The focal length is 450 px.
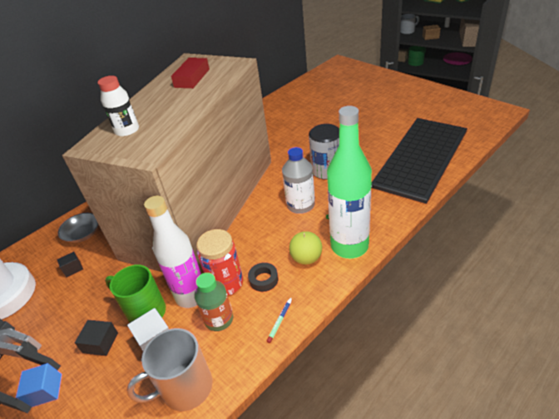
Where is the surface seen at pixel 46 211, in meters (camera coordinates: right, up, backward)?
(-0.610, -0.005, -1.200)

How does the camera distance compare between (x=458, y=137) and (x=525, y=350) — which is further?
(x=525, y=350)

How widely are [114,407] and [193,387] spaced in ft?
0.479

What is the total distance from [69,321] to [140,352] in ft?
0.550

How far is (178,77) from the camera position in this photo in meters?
0.876

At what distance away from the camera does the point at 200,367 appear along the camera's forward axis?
2.157 ft

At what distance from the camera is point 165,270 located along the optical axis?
75.9 centimetres

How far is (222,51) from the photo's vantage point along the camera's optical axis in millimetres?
1388

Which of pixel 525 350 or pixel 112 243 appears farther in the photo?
pixel 525 350

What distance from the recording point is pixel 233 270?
0.799 metres

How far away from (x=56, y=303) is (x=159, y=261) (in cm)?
26.9

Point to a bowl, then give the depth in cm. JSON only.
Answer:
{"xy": [78, 228], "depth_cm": 101.5}

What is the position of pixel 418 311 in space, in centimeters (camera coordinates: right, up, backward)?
(51.2, -37.4, -165.0)

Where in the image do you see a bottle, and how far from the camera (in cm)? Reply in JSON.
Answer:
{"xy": [349, 190], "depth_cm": 75.3}

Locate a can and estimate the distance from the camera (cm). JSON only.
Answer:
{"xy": [323, 147], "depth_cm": 98.9}

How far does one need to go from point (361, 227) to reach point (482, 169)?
1.637m

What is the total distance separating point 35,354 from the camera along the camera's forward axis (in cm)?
57.9

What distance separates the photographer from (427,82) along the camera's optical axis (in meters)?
1.335

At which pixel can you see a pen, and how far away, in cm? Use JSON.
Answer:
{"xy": [279, 322], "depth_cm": 77.2}

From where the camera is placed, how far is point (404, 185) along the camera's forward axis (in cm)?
98.1
